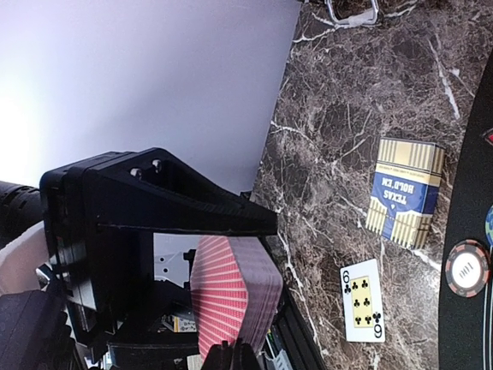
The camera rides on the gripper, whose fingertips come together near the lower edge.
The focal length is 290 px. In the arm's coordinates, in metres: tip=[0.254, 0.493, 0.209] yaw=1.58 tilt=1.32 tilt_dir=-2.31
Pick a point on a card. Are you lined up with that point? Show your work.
Card: at (360, 284)
Going straight down, the gripper lands at: (231, 355)
Error right in the picture: about -0.143 m (measured in the arm's xy plane; from this camera angle, the point appears right of the landing spot)
Error up in the picture: about 0.020 m
Picture right, in the arm's axes = (cos(yaw), sin(yaw)) = (cos(1.58), sin(1.58)) = (-0.009, 1.000)
Picture up, in the arm's axes = (-sin(yaw), cos(yaw)) = (-1.000, -0.009)
Move = error right * picture right + error up * picture up = -0.143 * (-0.009, 1.000) + 0.020 * (-1.000, -0.009) = (-0.019, -0.143) m
Target = tip + move = (0.254, 0.493) + (-0.019, -0.143) = (0.235, 0.350) m
Distance to move = sqrt((-0.019)^2 + (-0.143)^2) = 0.144 m
Lined up (within 0.02 m)? 0.144 >= 0.02, so no
